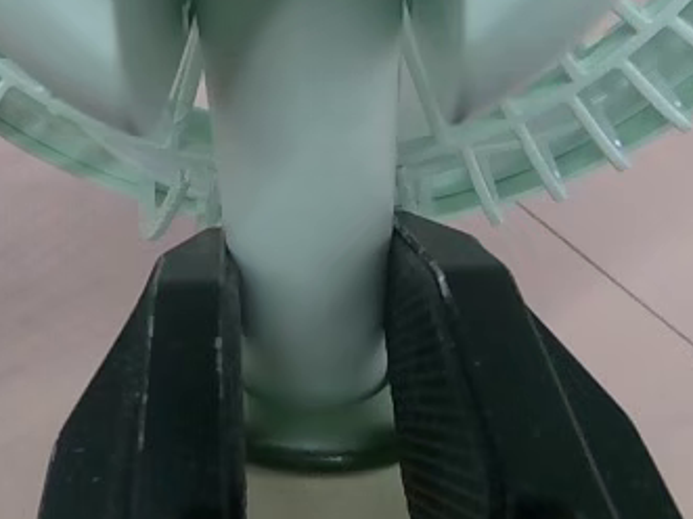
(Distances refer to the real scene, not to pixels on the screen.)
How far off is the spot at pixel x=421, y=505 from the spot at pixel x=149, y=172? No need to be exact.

5 cm.

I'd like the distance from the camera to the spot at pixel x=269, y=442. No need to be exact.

9 cm.

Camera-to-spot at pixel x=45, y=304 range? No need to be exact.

23 cm.

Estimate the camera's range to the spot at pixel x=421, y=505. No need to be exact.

8 cm.

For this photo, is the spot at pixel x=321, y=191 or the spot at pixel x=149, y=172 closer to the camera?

The spot at pixel x=321, y=191.

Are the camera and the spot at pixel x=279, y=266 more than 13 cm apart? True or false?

False.

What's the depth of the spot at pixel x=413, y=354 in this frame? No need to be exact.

8 cm.

